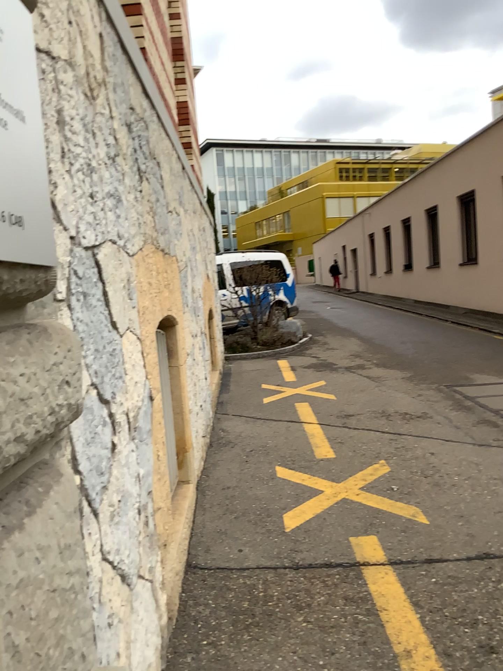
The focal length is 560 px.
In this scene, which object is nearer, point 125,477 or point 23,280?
point 23,280

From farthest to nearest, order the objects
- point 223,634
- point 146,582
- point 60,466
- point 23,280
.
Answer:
point 223,634
point 146,582
point 60,466
point 23,280

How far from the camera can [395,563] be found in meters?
2.67

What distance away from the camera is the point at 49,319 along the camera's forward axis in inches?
36.7

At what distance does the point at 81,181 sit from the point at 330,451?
3325 mm

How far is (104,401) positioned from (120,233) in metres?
0.62

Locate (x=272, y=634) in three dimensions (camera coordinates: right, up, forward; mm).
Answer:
(86, -1190, 2168)

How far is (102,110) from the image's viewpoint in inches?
68.6

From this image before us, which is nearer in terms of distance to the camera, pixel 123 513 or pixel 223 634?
pixel 123 513

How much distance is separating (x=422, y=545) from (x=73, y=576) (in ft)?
7.79

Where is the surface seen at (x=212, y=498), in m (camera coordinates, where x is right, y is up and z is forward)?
(-0.24, -1.07, 3.52)

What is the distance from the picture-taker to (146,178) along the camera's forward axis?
2.63m

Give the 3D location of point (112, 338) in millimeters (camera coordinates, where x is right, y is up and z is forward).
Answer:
(-411, -30, 1662)

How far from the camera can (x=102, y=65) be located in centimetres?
180

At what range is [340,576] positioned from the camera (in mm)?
2607

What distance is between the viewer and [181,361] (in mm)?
3283

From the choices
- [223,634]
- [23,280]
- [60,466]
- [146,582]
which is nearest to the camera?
[23,280]

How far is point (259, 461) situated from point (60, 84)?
3314 millimetres

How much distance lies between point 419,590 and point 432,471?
4.60 feet

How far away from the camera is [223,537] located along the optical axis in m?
3.01

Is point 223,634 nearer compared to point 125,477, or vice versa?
point 125,477

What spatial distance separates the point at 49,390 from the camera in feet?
2.85

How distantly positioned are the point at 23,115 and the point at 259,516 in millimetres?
2843
